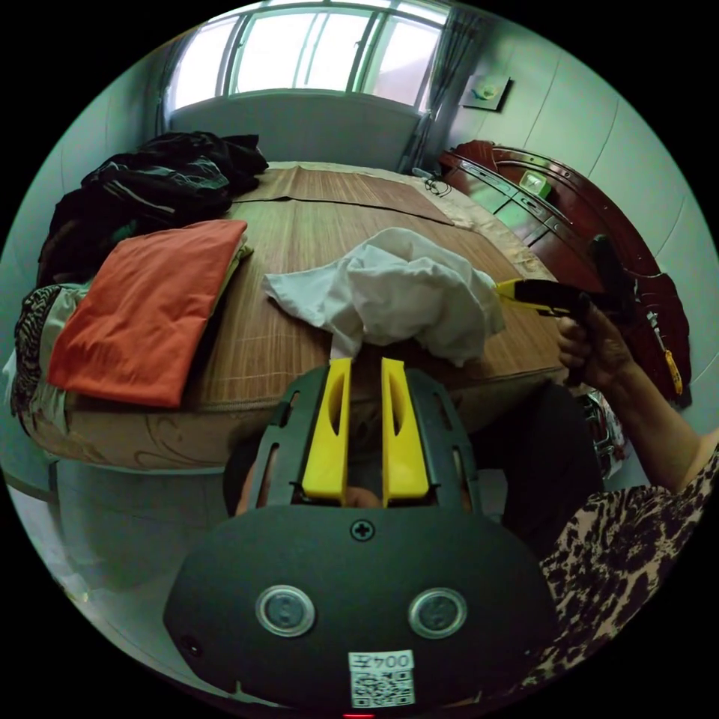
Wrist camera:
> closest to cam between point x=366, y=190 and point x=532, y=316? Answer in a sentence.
Point x=532, y=316 is in front.
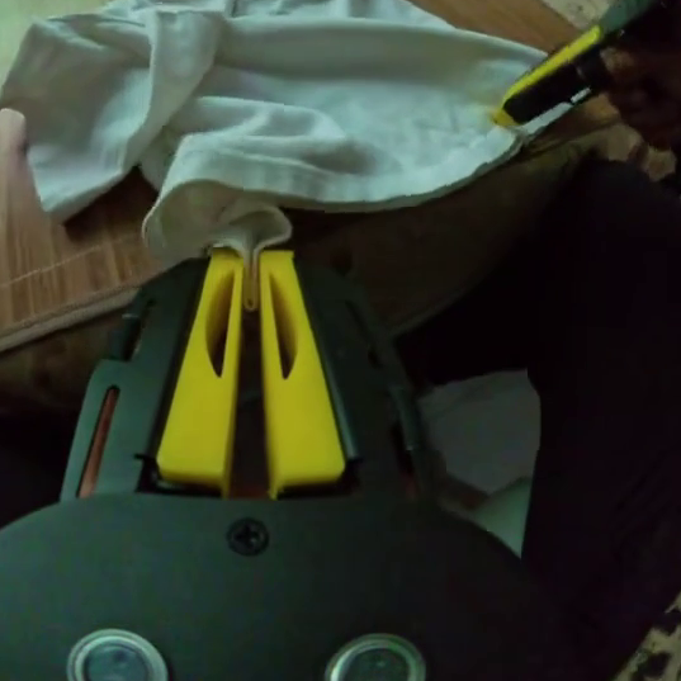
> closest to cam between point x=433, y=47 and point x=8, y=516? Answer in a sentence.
Point x=8, y=516 is in front.
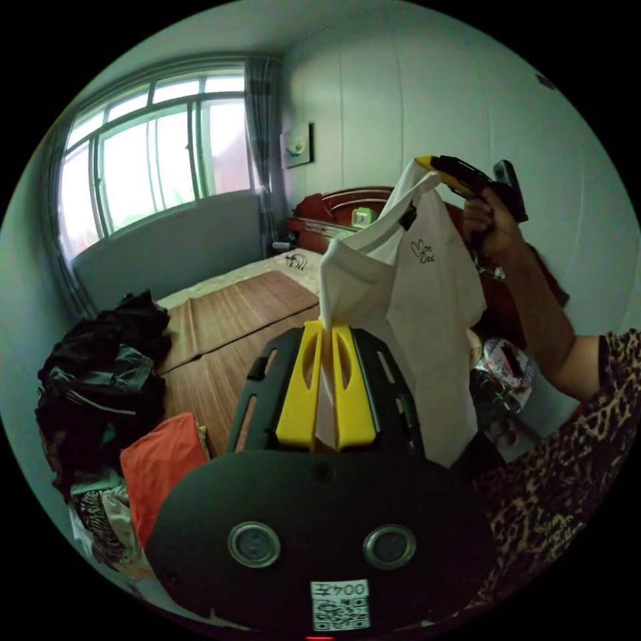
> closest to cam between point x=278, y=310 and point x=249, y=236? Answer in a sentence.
Point x=278, y=310 is in front.
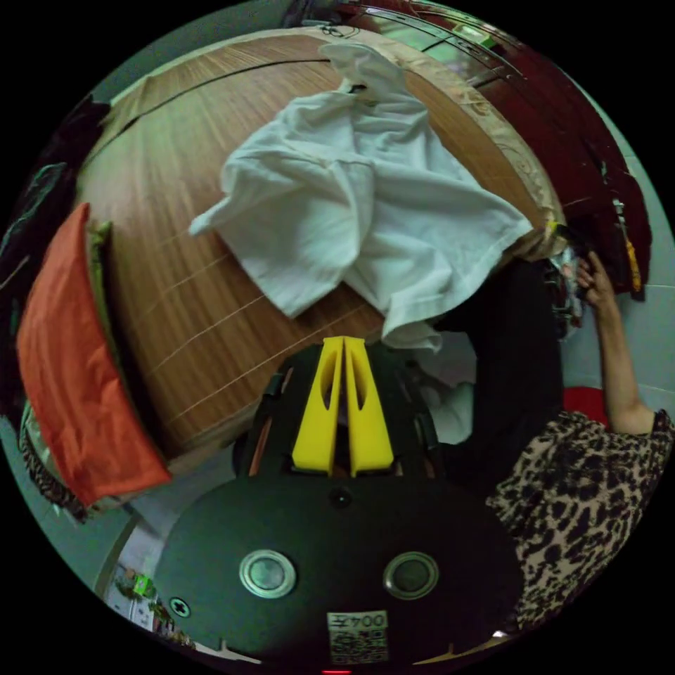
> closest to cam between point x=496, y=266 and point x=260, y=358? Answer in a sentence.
Point x=260, y=358 is in front.
